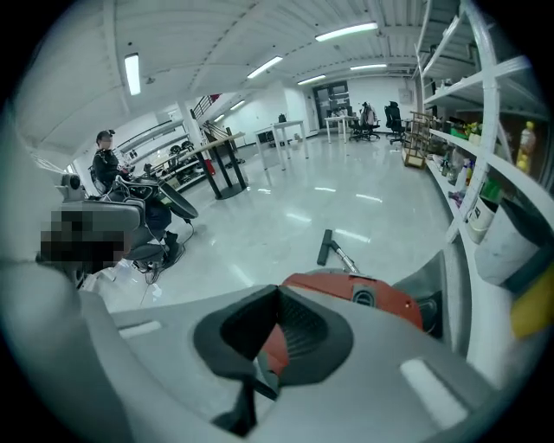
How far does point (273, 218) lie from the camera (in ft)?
3.74

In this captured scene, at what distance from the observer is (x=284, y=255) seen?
80.1 cm

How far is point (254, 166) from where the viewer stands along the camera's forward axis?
3034mm

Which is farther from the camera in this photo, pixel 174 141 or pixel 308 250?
pixel 174 141

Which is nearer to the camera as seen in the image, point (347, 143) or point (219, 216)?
point (219, 216)

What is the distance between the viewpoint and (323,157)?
238.0 centimetres

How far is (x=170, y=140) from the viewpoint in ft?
8.56

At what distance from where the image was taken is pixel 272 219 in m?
1.13

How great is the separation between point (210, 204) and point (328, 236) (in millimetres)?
1708

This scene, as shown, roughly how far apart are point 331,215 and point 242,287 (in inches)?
31.94

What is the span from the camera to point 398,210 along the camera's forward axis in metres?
0.82

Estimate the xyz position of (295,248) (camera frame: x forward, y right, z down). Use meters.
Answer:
(0.823, 0.115, 0.180)

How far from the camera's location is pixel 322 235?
852 millimetres

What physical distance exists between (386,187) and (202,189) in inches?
126.71

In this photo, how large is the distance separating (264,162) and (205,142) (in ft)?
3.84

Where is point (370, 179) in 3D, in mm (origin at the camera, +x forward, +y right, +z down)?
(1293, 1085, -482)

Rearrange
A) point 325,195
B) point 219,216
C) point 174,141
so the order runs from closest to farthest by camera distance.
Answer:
point 325,195
point 219,216
point 174,141

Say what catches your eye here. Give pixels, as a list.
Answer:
- seated person (106, 155)
